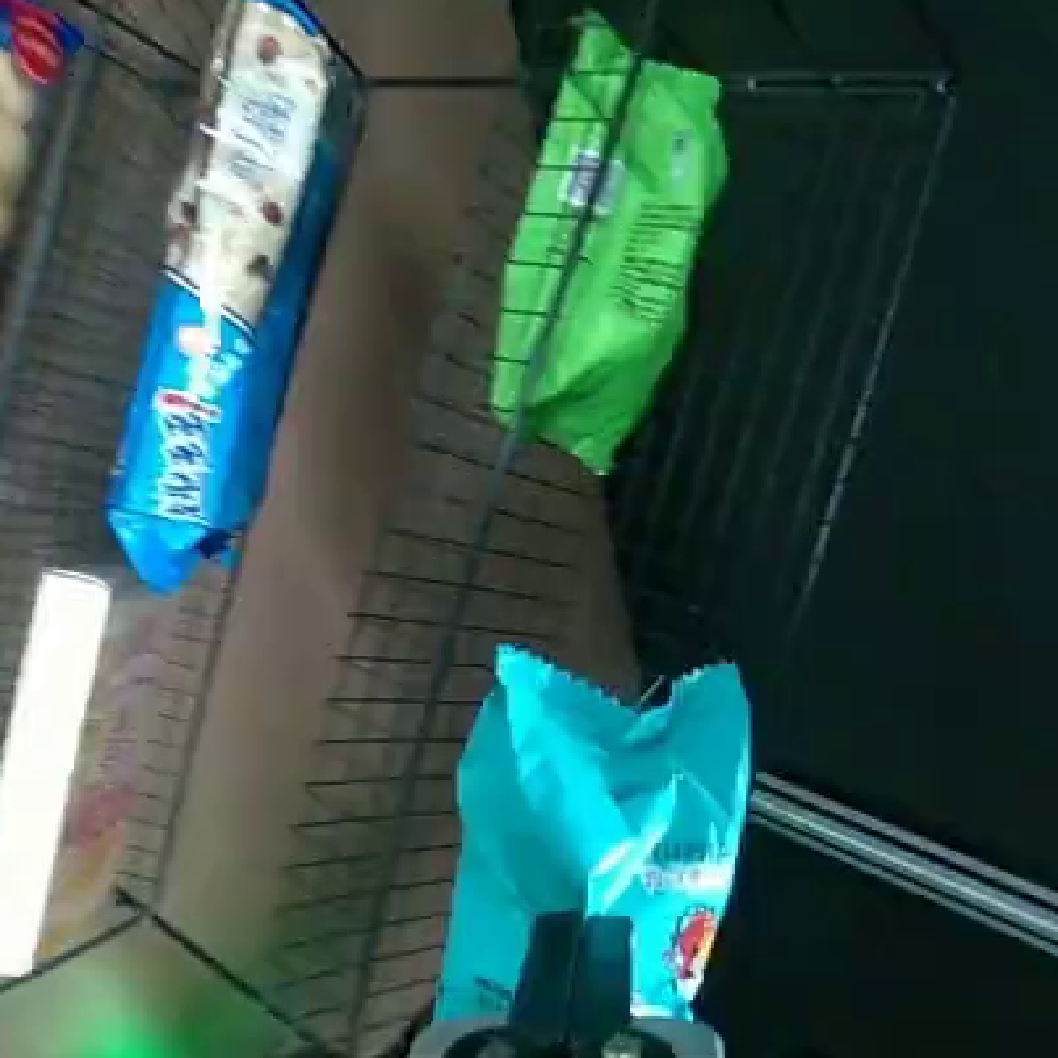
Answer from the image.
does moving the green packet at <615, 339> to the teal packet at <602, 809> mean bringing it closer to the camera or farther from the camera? closer
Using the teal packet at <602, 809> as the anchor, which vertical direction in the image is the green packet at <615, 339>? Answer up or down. up
